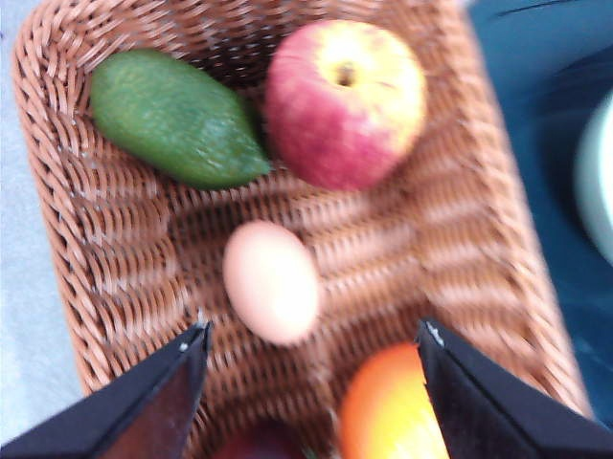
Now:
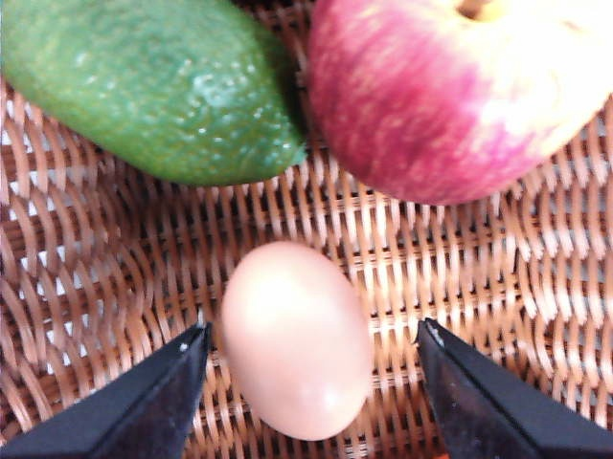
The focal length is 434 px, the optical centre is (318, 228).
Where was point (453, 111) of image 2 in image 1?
[336, 127]
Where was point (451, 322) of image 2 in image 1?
[375, 278]
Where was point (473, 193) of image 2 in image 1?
[359, 174]
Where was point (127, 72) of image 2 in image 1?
[171, 119]
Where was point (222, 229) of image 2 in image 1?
[220, 223]
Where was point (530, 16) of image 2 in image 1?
[365, 81]
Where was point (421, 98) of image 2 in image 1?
[319, 121]
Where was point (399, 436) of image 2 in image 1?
[347, 359]
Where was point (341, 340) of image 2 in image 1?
[295, 270]
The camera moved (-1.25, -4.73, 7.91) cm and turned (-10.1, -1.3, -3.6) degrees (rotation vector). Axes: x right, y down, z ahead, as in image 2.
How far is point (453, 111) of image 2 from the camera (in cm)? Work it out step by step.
In image 1: (336, 127)
Lens distortion: small
Without the rotation = (336, 127) rotated by (10.1, 1.3, 3.6) degrees = (356, 44)
Shift in x = 356 − 453 = -97 px
Pixels from centre = 356 − 318 = 38 px
Depth = (focal length × move right − pixels from centre × move ahead) / shift = (434 × (-1.25) − 38 × 7.91) / (-97) = (-542.5 − 300.58) / (-97) = -843.08 / (-97) = 8.7 cm
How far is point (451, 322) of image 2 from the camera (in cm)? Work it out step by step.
In image 1: (375, 278)
Lens distortion: small
Without the rotation = (375, 278) rotated by (10.1, 1.3, 3.6) degrees = (384, 205)
Shift in y = 205 − 322 = -117 px
Pixels from centre = 205 − 228 = -23 px
Depth = (focal length × move down − pixels from centre × move ahead) / shift = (434 × (-4.73) − (-23) × 7.91) / (-117) = (-2052.82 − (-181.93)) / (-117) = -1870.89 / (-117) = 16.0 cm
